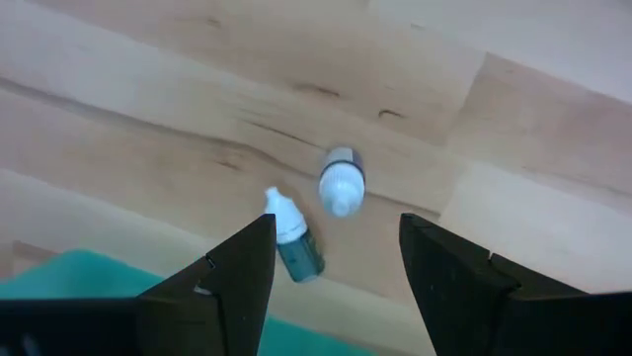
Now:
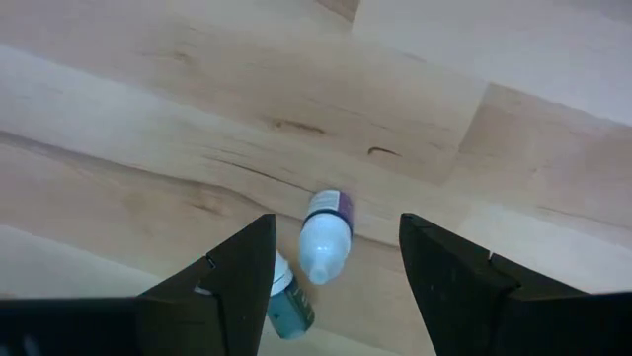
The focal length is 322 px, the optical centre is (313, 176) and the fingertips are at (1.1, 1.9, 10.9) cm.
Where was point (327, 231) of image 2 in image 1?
[344, 176]
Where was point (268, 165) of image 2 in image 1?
[287, 125]
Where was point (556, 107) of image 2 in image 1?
[544, 76]
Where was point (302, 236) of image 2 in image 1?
[322, 184]
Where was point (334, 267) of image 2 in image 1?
[353, 204]
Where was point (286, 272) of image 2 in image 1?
[301, 223]
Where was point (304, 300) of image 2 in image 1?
[317, 249]
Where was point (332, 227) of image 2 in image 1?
[348, 174]
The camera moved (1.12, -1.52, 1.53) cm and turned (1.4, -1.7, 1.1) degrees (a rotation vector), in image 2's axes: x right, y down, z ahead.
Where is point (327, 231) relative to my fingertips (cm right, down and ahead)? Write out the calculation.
Same point in image 1: (344, 176)
Lens distortion: small
Corrected for the turn = (344, 176) rotated by (-1.4, 1.7, -1.1) degrees = (354, 183)
Shift in y = 183 - 231 = -48 px
Pixels from centre = 183 - 176 = 7 px
Depth = (focal length * move down - pixels from centre * move ahead) / shift = (322 * (-1.52) - 7 * 1.53) / (-48) = (-489.44 - 10.71) / (-48) = -500.15 / (-48) = 10.4 cm
Right of the camera = (x - centre x) * depth / focal length = (327 - 313) * 10.4 / 322 = 0.5 cm
Down from the camera = (y - centre y) * depth / focal length = (231 - 176) * 10.4 / 322 = 1.8 cm
Offset = (right, down, depth) - fingertips = (0.5, 1.8, 10.4) - (1.1, 1.9, 10.9) = (-0.6, -0.1, -0.5) cm
Between the fingers? yes
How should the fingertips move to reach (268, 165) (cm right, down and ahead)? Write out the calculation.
Same point in image 1: (287, 125)
Lens distortion: small
Corrected for the turn = (287, 125) rotated by (-1.4, 1.7, -1.1) degrees = (296, 134)
Shift in y = 134 - 165 = -31 px
Pixels from centre = 134 - 176 = -42 px
Depth = (focal length * move down - pixels from centre * move ahead) / shift = (322 * (-1.52) - (-42) * 1.53) / (-31) = (-489.44 - (-64.26)) / (-31) = -425.18 / (-31) = 13.7 cm
Right of the camera = (x - centre x) * depth / focal length = (268 - 313) * 13.7 / 322 = -1.9 cm
Down from the camera = (y - centre y) * depth / focal length = (165 - 176) * 13.7 / 322 = -0.5 cm
Offset = (right, down, depth) - fingertips = (-1.9, -0.5, 13.7) - (1.1, 1.9, 10.9) = (-3.0, -2.4, 2.8) cm
Between the fingers? no
